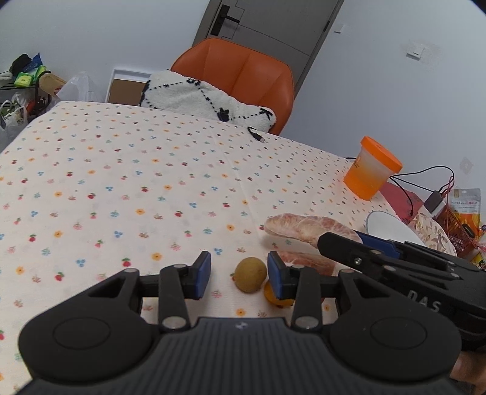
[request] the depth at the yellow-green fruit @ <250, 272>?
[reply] 16.8cm or so.
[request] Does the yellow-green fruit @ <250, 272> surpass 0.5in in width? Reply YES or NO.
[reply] YES
